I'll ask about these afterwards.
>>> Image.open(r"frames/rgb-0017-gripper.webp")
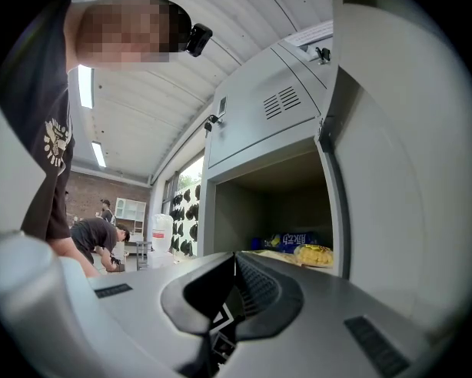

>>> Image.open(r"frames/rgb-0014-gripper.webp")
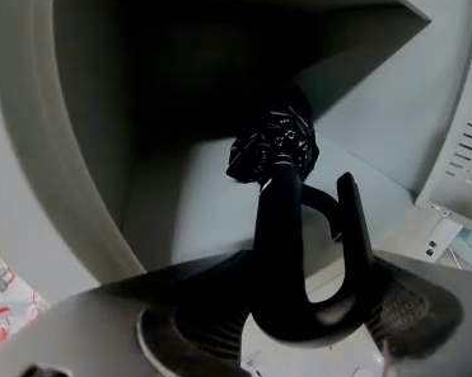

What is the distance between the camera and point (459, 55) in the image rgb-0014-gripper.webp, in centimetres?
Around 6.6 centimeters
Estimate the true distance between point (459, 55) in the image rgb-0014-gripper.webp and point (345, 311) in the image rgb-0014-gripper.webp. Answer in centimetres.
Around 22.9 centimeters
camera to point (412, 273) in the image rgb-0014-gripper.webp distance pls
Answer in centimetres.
Around 5.2 centimeters
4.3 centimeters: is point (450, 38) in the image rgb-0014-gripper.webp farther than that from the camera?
Yes
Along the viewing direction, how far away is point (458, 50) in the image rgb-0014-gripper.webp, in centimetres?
Around 6.5 centimeters
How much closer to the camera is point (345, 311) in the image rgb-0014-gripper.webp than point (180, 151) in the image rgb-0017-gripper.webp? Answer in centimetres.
204.2 centimeters
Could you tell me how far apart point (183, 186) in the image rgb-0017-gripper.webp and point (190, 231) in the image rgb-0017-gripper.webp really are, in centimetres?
Around 104.4 centimeters
